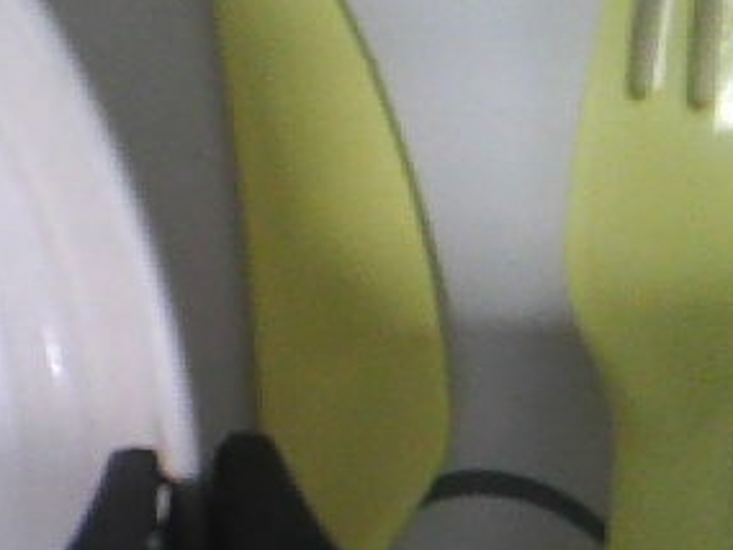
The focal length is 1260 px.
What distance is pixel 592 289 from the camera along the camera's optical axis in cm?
14.2

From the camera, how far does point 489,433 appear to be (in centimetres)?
14.8

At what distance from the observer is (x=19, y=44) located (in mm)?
128

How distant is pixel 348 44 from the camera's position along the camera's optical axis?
15.3cm

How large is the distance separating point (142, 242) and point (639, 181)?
0.055m

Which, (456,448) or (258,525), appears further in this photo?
(456,448)

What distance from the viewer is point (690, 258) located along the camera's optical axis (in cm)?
14.0

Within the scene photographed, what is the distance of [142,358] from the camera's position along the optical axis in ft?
0.416

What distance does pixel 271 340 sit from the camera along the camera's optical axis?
152 millimetres

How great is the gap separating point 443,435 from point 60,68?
60 mm

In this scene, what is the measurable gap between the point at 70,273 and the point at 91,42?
0.044m

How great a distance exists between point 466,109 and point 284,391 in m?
0.040

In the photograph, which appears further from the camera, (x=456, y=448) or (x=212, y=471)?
(x=456, y=448)

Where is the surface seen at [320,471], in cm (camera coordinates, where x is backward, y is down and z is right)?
(-14.9, 2.3, -0.5)

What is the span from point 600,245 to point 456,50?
1.16 inches

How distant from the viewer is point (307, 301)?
0.151 m

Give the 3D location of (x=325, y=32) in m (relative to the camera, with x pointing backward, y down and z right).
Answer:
(-0.154, -0.030, -0.005)

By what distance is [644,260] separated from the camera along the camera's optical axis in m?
0.141

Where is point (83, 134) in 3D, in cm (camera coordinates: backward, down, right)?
(-12.8, -1.4, -2.9)

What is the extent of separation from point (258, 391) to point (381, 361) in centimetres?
1.6

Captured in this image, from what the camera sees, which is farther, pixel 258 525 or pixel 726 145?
pixel 726 145
